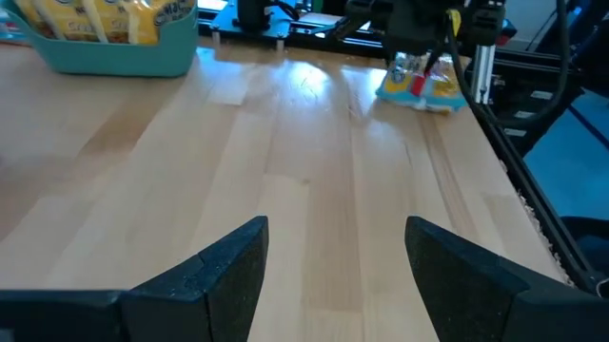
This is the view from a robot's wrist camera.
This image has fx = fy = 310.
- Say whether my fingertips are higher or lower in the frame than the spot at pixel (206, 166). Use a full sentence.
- The fingertips are lower in the frame.
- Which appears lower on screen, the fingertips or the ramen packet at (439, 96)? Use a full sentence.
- The fingertips are lower in the shot.
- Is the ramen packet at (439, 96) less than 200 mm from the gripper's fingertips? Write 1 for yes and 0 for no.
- 0
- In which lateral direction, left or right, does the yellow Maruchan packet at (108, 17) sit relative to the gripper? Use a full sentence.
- To reach the yellow Maruchan packet at (108, 17), the hand has to go left.
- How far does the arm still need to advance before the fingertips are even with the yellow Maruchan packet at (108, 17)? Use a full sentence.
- Measured along the approach axis, the fingertips are short of the yellow Maruchan packet at (108, 17) by 30.7 cm.
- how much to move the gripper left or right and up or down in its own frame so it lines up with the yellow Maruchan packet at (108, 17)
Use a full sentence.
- The alignment correction needed for the yellow Maruchan packet at (108, 17) in the tool frame is 24.7 cm left and 10.7 cm up.
